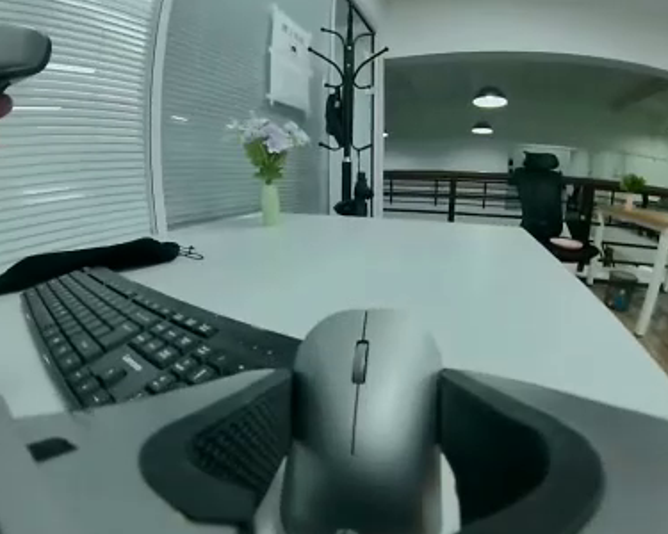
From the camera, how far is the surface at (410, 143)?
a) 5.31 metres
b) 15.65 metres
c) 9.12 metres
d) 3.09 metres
a)
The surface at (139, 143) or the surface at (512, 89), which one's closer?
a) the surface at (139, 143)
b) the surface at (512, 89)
a)
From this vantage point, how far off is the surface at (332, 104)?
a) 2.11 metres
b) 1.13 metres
b)
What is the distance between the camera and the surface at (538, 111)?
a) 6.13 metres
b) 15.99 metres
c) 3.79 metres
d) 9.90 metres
c)
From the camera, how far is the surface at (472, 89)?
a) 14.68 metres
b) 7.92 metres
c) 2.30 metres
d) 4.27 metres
d)
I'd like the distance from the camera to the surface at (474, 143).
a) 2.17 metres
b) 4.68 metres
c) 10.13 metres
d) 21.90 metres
b)
